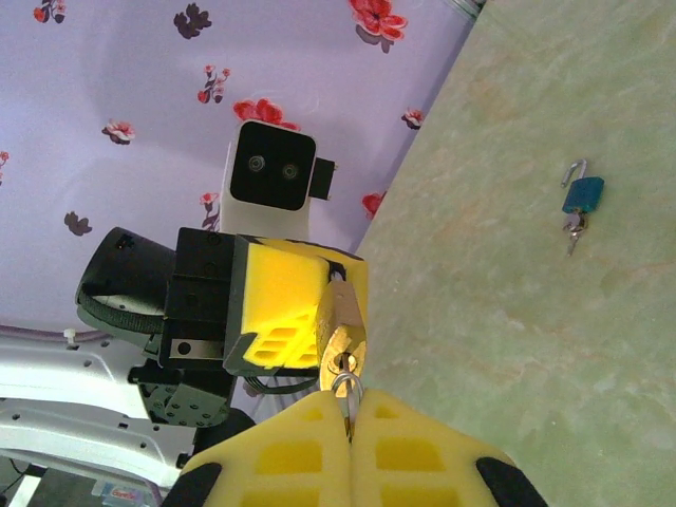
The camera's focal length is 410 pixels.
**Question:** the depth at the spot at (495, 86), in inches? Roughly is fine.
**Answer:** 20 inches

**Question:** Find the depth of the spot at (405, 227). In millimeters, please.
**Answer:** 565 millimeters

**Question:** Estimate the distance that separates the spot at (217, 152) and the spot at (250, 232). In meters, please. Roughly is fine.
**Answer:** 0.52 meters

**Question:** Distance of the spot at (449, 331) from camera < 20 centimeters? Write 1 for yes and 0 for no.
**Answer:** 0

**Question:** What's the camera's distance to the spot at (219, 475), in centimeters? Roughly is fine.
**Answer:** 6 centimeters

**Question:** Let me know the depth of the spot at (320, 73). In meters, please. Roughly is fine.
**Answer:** 0.72 meters

